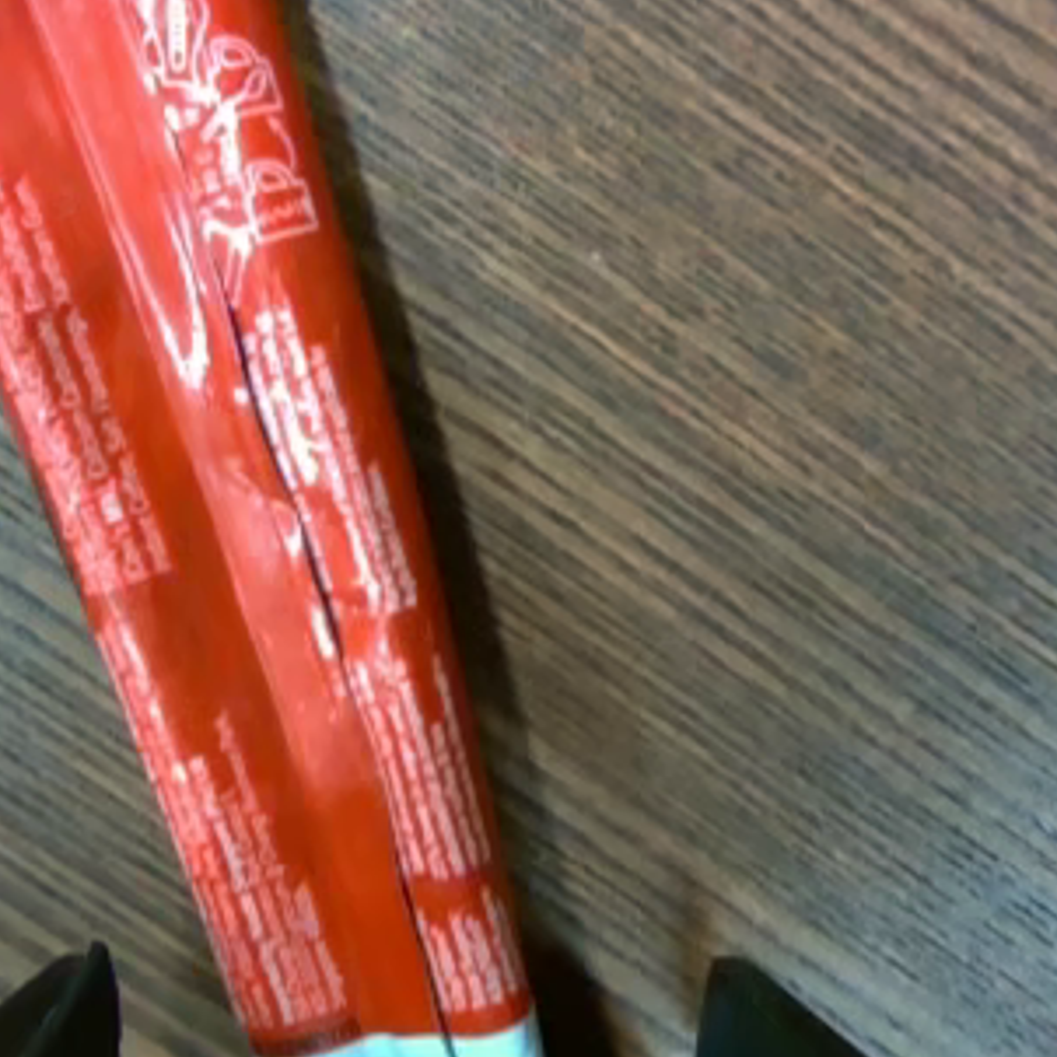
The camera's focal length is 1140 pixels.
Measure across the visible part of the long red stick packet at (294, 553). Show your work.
Actual span: about 2.6 cm
Endpoints: (95, 629), (419, 506)
Span in pixels = sqrt((419 - 95)^2 + (629 - 506)^2) = 347 px
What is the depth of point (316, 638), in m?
0.084
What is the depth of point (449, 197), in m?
0.085
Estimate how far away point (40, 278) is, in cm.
8.0
